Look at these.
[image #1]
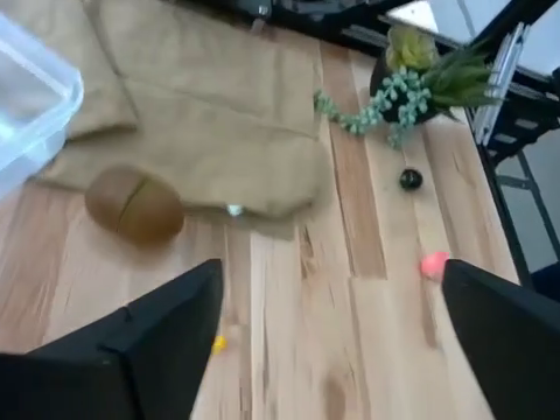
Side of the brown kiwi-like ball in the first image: left.
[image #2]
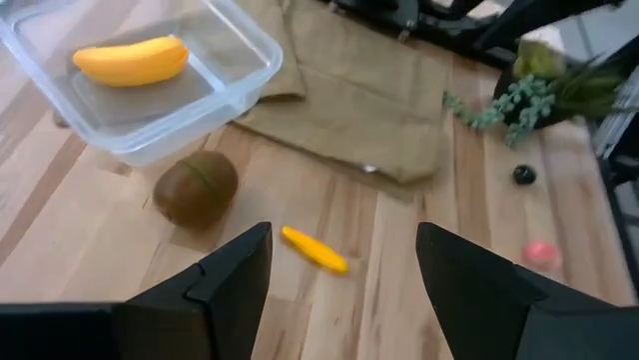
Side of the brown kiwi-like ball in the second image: left.
